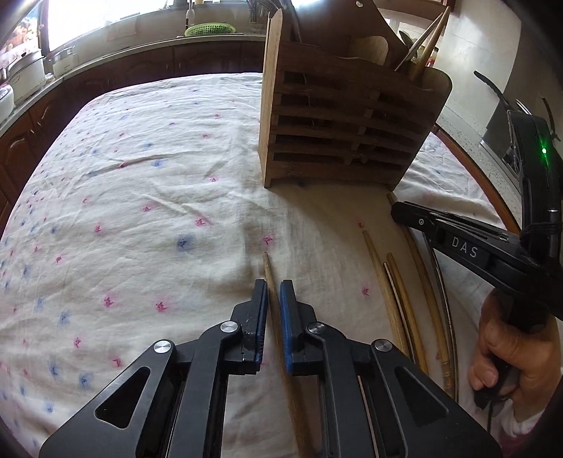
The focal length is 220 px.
[request] Which of the point at (145,210) and the point at (243,321) is the camera farther from?
[reply] the point at (145,210)
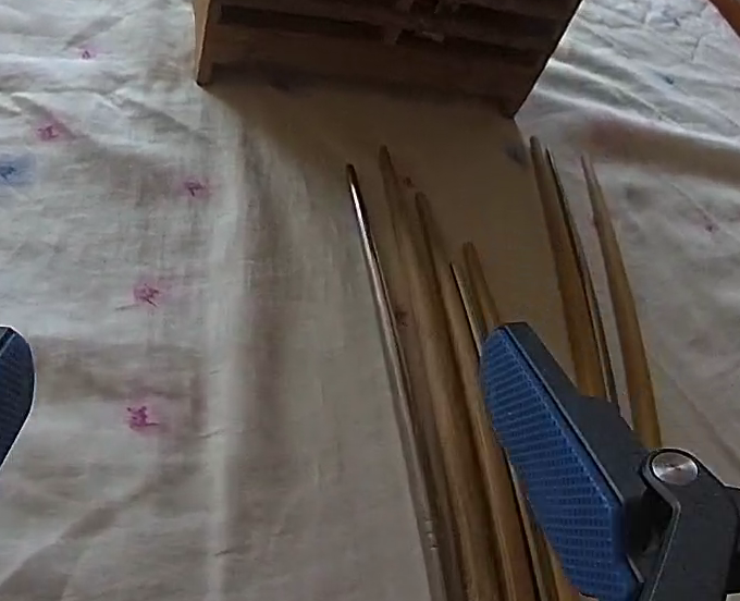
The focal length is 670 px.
[request] Which of the point at (187,213) and the point at (109,10) is the camera farther from?
[reply] the point at (109,10)
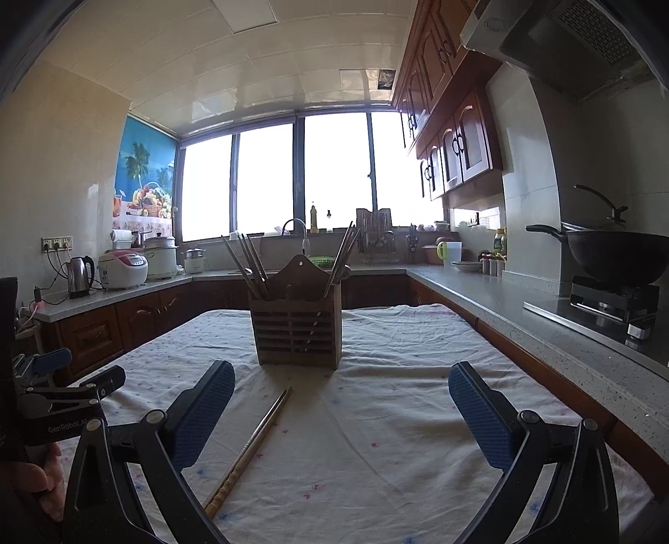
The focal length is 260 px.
[request] Which of the point at (448,155) and the point at (207,397) is the camera farther from?
[reply] the point at (448,155)
